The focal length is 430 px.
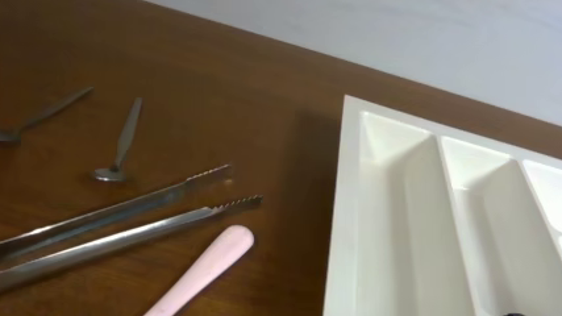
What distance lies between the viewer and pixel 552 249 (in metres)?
0.301

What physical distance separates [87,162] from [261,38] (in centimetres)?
32.8

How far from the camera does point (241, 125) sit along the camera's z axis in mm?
419

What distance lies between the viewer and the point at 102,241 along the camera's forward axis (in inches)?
10.85

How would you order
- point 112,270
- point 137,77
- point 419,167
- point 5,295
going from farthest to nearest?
point 137,77, point 419,167, point 112,270, point 5,295

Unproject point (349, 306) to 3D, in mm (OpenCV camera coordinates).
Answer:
(35, 76, 215)

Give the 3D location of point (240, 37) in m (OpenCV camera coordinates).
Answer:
(-0.053, -0.158, 0.578)

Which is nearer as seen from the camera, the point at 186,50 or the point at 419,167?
the point at 419,167

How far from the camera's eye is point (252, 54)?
0.547 meters

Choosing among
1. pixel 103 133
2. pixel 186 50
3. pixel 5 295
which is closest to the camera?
pixel 5 295

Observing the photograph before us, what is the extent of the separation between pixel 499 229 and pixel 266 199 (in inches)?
8.36

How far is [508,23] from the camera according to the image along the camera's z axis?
0.545m

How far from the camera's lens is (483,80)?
0.591 metres

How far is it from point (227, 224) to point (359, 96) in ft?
0.918

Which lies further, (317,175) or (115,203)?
(317,175)

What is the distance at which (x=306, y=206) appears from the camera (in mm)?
352

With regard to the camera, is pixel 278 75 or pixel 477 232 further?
pixel 278 75

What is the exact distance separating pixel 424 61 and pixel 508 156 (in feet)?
0.769

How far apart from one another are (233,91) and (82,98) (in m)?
0.148

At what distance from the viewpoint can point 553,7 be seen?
526 millimetres

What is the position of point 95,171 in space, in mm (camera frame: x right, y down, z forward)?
(-139, 11, 325)

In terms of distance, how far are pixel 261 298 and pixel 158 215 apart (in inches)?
3.81

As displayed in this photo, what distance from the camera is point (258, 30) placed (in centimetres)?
60.3
